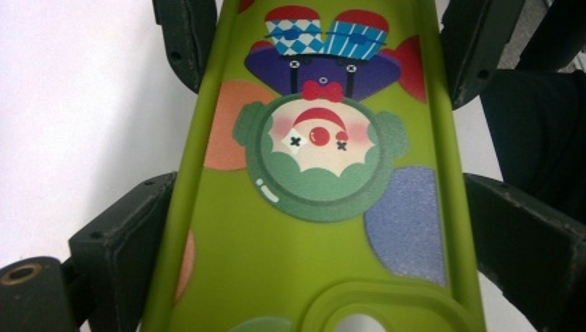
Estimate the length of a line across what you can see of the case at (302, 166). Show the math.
Actual size ≈ 7.1 cm
Edges: (181, 166), (460, 166)
Size in pixels = 460 - 181 = 279 px
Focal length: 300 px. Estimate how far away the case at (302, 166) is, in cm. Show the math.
Depth = focal length × actual size / size in pixels = 300 × 7.1 / 279 = 7.6 cm
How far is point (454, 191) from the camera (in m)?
0.075
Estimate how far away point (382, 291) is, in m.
0.069
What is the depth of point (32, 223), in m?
0.158
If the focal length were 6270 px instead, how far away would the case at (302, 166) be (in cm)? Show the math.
Depth = focal length × actual size / size in pixels = 6270 × 7.1 / 279 = 159.6 cm
